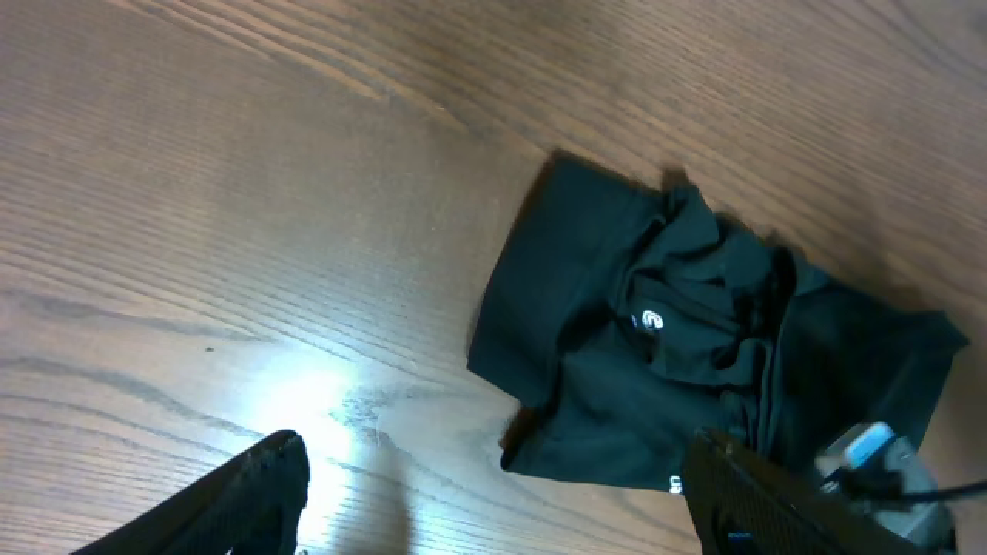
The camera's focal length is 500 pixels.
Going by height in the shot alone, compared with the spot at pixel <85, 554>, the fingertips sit higher.
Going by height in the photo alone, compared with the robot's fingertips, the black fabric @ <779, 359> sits higher.
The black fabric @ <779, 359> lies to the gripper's right.
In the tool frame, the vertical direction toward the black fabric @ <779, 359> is down.
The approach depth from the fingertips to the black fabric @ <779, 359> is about 25 centimeters.
